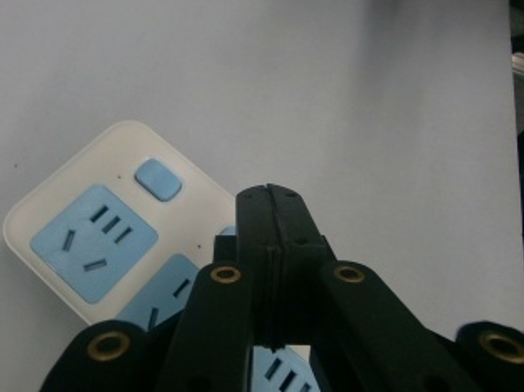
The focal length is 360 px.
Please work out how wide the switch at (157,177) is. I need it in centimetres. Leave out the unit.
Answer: 1.2
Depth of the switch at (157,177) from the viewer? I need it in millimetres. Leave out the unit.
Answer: 145
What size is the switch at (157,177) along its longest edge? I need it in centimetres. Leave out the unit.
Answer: 1.9
